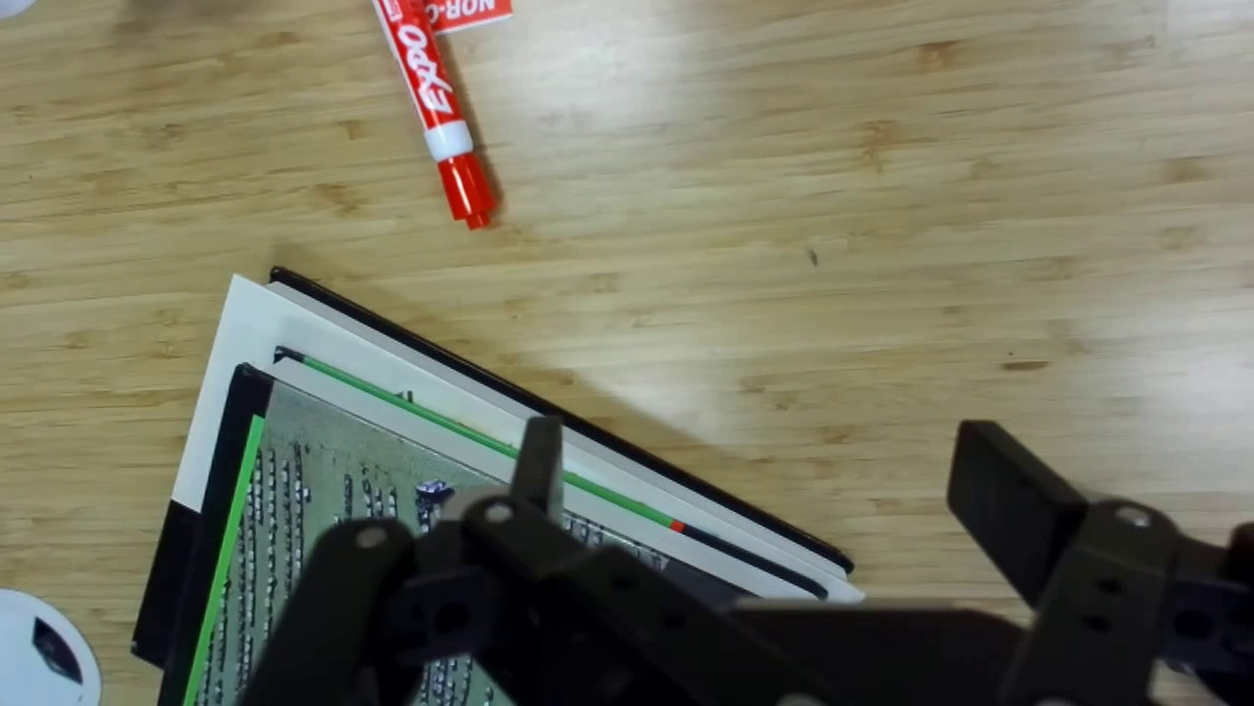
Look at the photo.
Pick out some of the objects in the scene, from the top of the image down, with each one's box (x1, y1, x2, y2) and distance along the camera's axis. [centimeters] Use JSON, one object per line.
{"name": "red Expo marker", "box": [373, 0, 496, 229], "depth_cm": 27.6}
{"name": "book", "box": [132, 269, 862, 705], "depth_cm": 27.8}

